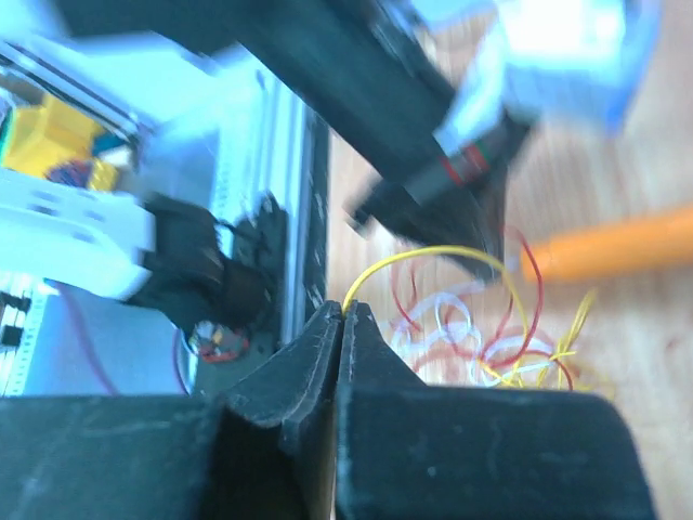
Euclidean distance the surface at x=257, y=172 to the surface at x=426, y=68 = 35 centimetres
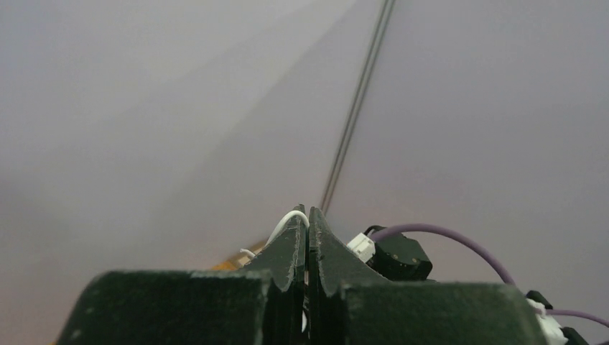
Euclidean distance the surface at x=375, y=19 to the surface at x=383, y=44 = 7 centimetres
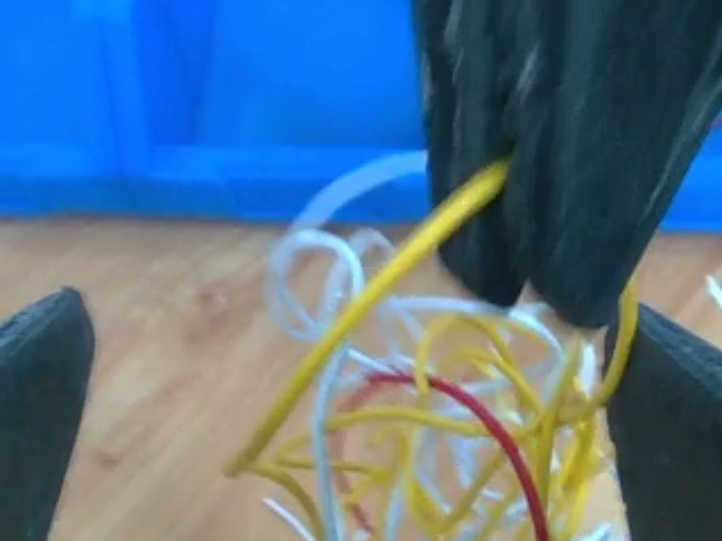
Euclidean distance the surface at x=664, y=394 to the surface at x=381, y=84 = 36 centimetres
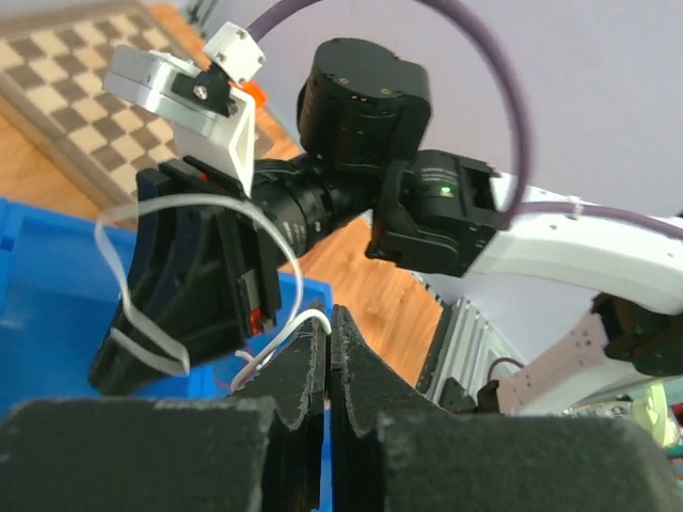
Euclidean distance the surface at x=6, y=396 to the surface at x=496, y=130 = 72 centimetres
